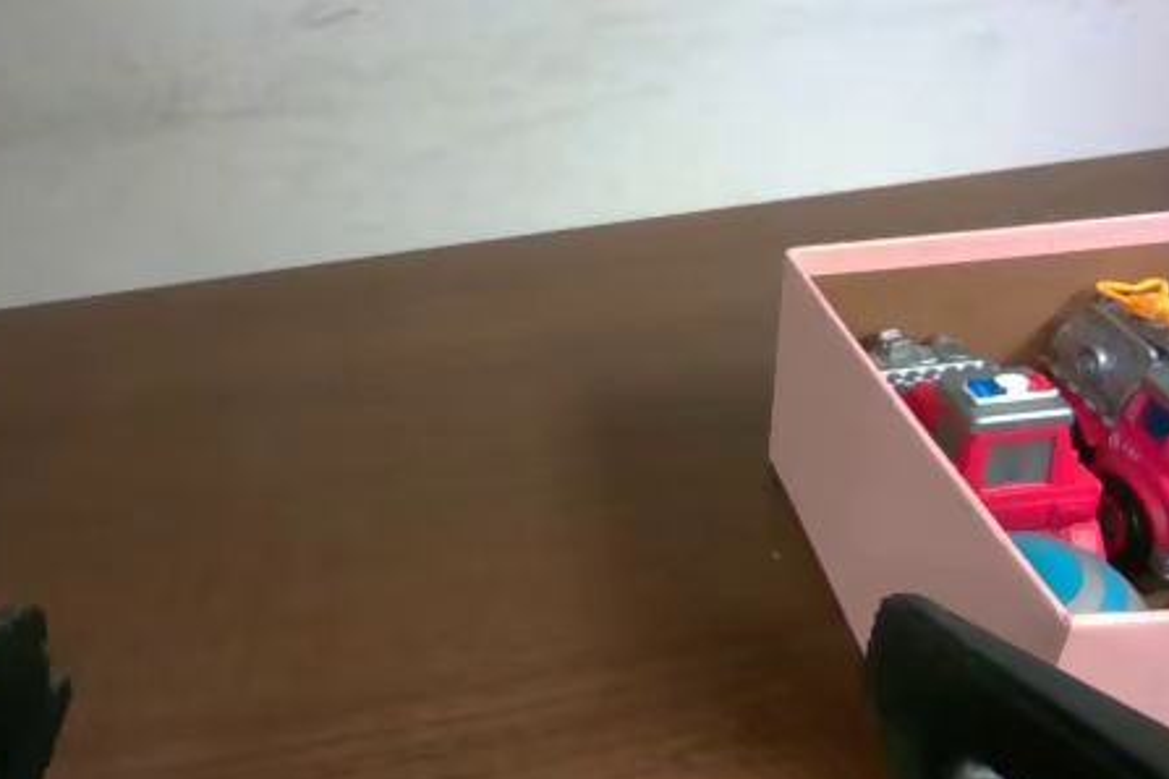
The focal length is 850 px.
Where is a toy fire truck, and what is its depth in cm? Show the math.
Position in the image: (995, 411)
Edge pixels: (936, 339), (1102, 551)
Span in the image = √((1102 − 936)² + (551 − 339)²) = 269 px
Real span ≈ 9.2 cm
Depth = focal length × real span / span in the image = 850 × 9.2 / 269 = 29.1 cm
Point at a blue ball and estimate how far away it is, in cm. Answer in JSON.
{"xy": [1091, 589], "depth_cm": 23.9}
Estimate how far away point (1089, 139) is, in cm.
62.0
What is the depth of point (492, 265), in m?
0.586
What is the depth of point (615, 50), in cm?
56.5
